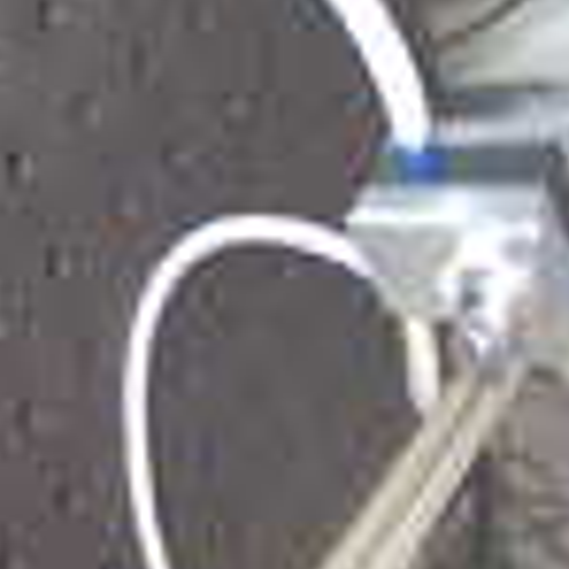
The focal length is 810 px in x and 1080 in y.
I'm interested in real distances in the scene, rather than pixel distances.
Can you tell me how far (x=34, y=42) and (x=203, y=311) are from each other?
0.09 metres

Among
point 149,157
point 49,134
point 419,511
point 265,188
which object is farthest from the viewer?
point 419,511

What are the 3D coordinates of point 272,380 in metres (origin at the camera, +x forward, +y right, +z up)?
(0.292, -0.004, -0.026)

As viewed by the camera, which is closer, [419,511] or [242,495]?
[242,495]

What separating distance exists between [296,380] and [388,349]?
2.05 inches

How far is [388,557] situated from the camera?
346 millimetres

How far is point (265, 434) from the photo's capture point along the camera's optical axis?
29.1cm

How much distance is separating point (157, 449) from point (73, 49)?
100 mm

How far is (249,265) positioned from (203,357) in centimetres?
3.0

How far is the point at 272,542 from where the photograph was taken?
0.30m

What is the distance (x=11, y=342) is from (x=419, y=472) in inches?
7.83

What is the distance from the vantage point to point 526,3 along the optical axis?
1.11m

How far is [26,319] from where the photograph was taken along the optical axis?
0.23 metres

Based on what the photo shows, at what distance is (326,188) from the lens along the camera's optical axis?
1.000 ft

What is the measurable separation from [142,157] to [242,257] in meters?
0.05

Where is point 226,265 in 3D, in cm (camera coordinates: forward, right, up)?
(27.6, -2.0, 0.5)

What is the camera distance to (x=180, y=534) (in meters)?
0.27

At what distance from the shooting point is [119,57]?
9.57 inches

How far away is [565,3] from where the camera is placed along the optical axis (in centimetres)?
106.6

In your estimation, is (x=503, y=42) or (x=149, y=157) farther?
(x=503, y=42)

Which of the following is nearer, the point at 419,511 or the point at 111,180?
the point at 111,180

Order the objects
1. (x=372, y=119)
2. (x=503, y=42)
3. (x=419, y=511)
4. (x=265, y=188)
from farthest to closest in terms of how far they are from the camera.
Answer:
(x=503, y=42)
(x=419, y=511)
(x=372, y=119)
(x=265, y=188)

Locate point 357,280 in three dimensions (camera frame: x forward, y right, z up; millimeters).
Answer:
(319, 29, 1)
